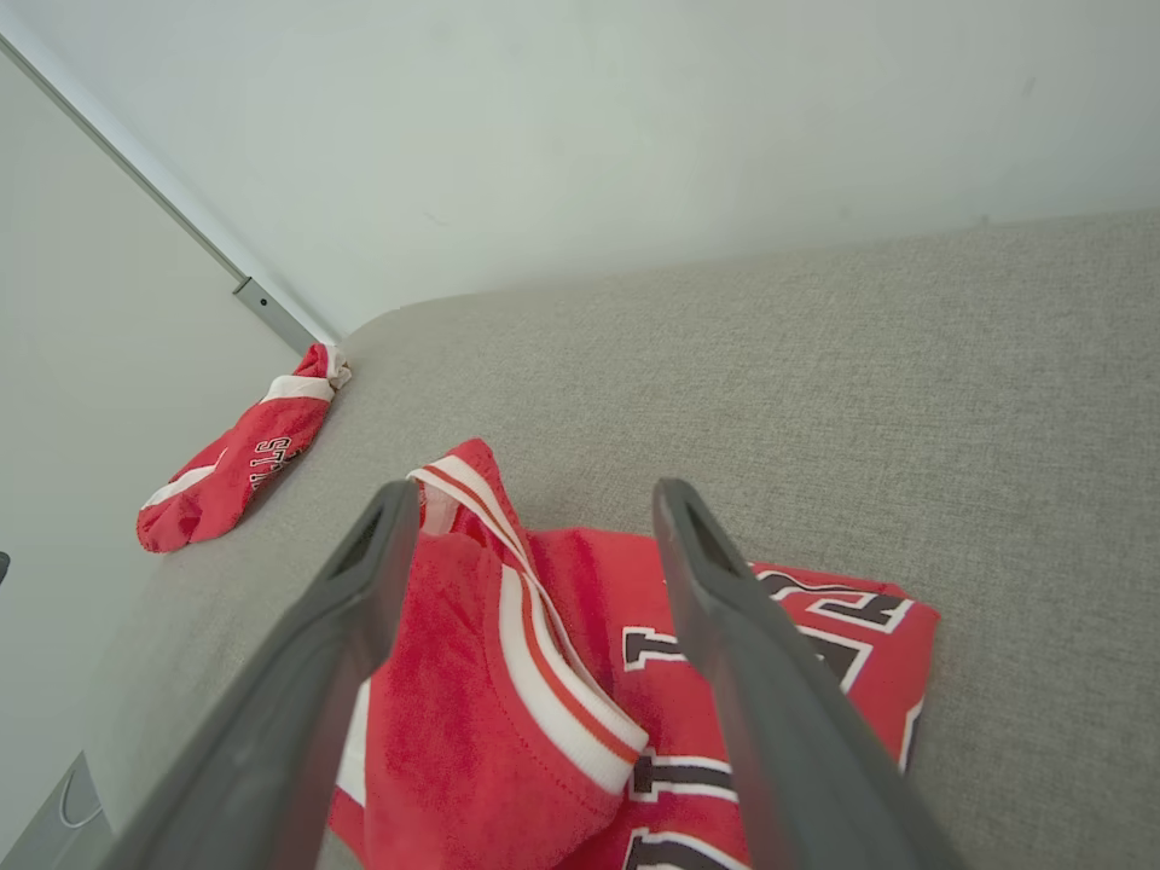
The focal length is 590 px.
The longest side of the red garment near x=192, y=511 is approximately 0.239 m.
